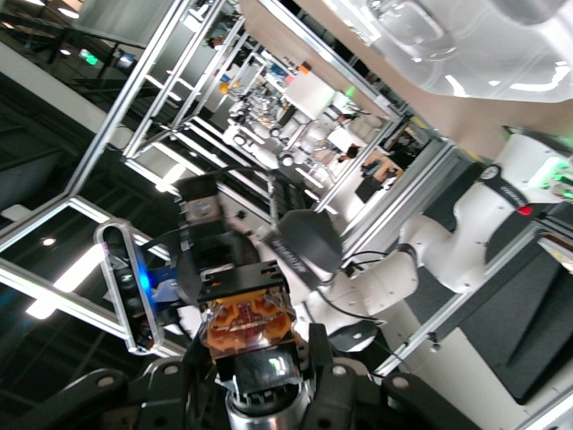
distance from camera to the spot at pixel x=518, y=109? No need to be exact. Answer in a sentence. From the lens, the spot at pixel x=518, y=109 is about 727 mm away.
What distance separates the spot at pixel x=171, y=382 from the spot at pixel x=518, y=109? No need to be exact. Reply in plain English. Straight-line distance, the spot at pixel x=171, y=382 to the spot at pixel x=518, y=109: 857 mm.
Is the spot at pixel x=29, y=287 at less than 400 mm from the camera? Nope.
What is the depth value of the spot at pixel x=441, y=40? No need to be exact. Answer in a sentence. The spot at pixel x=441, y=40 appears at a camera distance of 325 mm.
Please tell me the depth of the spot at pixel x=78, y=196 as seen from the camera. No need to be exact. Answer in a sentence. The spot at pixel x=78, y=196 has a depth from the camera of 1457 mm.
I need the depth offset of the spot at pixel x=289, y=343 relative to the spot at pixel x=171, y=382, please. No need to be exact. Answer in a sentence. The spot at pixel x=289, y=343 is farther from the camera than the spot at pixel x=171, y=382 by 20 mm.
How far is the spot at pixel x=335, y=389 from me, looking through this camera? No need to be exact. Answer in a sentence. The z-distance from the camera to the spot at pixel x=335, y=389 is 106 mm.
